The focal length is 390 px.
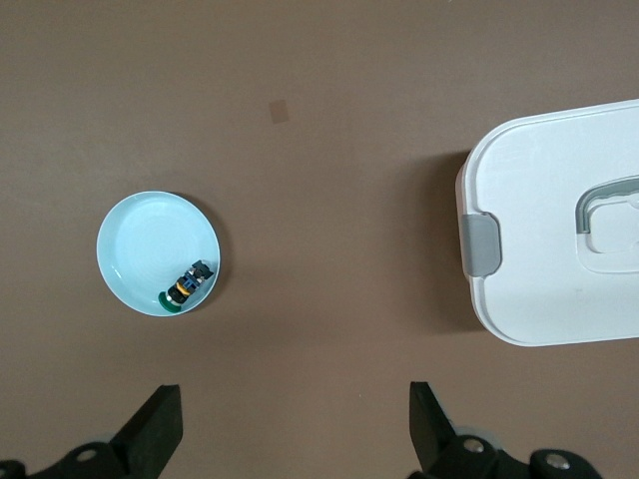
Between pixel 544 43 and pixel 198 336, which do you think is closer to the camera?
pixel 544 43

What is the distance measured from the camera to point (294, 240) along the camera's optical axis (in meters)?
0.558

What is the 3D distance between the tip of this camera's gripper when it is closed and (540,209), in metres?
0.323

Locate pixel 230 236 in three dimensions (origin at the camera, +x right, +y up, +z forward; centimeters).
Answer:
(-13.5, 1.1, 56.4)

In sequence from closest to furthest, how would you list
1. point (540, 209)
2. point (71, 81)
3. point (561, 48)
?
point (540, 209), point (561, 48), point (71, 81)

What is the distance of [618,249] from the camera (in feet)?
1.238

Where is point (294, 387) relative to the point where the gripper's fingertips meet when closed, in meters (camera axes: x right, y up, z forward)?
(-0.033, -0.158, 0.427)

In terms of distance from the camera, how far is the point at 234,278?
0.573 metres

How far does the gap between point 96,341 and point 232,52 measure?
48.4cm

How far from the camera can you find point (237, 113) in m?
0.538

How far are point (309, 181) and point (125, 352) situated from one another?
0.394m

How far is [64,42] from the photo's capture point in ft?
1.777

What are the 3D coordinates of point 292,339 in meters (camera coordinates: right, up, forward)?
(-0.046, -0.144, 0.580)

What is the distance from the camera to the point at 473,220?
15.09 inches

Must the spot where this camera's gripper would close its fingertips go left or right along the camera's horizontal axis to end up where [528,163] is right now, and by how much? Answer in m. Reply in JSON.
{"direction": "right", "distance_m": 0.209}

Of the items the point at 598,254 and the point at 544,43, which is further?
the point at 544,43

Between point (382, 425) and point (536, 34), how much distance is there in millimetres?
587

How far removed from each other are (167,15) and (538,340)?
61.5 cm

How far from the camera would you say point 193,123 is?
0.545 m

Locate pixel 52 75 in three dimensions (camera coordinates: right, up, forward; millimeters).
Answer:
(-387, 242, 550)

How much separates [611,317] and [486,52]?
355 mm

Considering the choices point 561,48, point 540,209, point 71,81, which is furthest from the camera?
point 71,81

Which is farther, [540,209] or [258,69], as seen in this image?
[258,69]

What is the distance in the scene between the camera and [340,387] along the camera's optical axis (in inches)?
23.05

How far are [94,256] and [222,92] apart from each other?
0.315 meters

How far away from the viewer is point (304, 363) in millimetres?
584

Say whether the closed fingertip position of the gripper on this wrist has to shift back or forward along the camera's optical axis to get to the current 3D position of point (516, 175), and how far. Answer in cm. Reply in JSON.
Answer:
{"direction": "forward", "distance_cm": 20.9}
